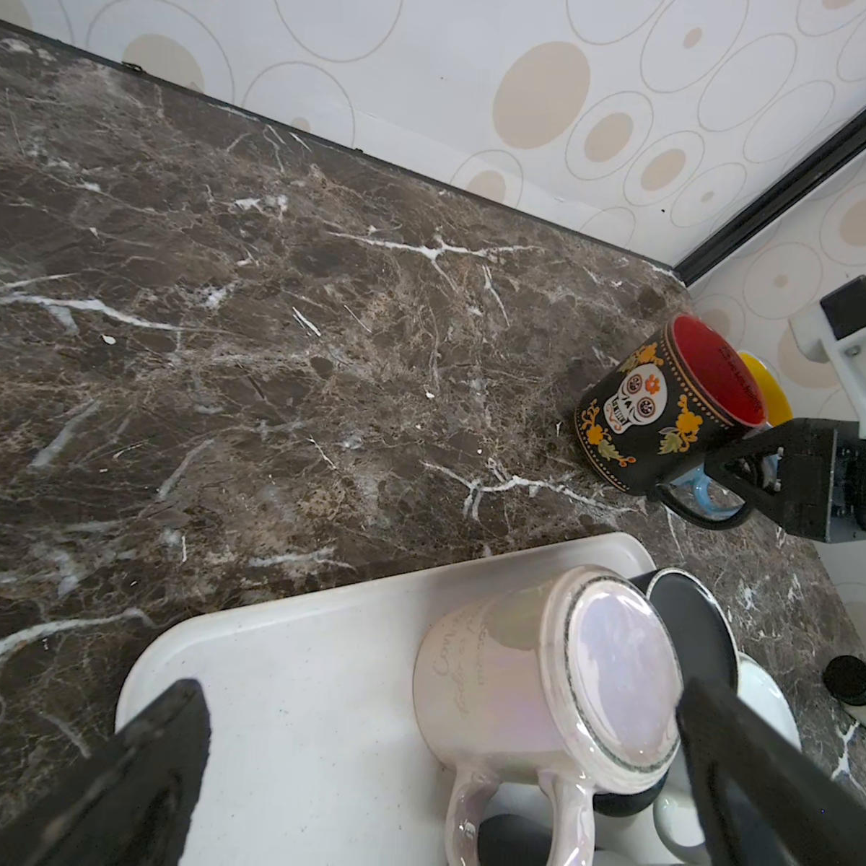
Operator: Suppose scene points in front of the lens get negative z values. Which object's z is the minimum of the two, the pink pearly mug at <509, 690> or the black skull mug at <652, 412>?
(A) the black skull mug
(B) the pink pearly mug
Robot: (A)
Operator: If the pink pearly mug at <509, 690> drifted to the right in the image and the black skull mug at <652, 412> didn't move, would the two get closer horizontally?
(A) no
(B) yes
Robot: (B)
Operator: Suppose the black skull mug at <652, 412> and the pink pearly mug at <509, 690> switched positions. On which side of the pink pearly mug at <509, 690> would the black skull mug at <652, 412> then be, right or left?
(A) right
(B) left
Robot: (B)
